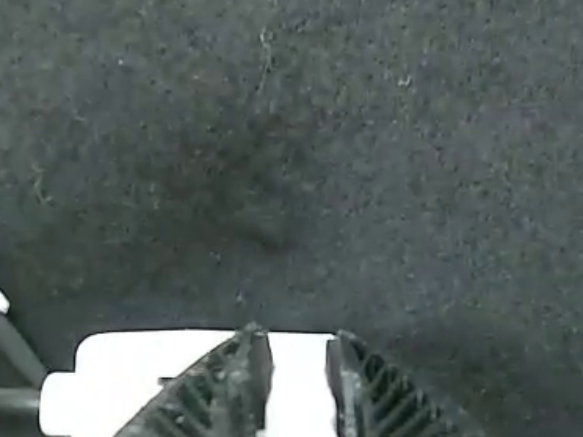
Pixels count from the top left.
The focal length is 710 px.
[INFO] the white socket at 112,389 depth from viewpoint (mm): 134
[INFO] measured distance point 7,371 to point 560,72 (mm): 124
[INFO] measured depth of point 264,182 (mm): 143
